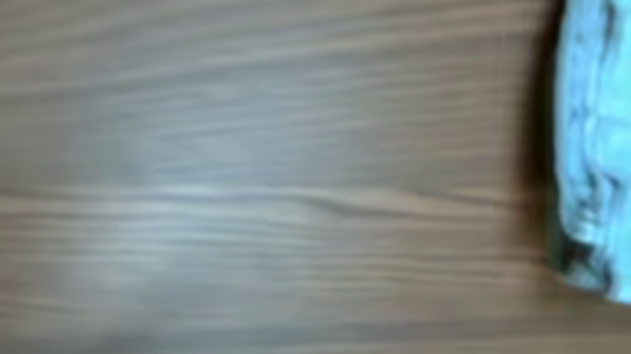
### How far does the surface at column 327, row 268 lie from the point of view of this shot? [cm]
40.1 centimetres

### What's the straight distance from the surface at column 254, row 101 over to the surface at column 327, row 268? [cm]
9.6 centimetres

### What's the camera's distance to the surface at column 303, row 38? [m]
0.408 metres

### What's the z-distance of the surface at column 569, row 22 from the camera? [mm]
429 millimetres

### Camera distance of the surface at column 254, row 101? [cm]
39.7 centimetres

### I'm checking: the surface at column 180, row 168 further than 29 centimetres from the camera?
yes

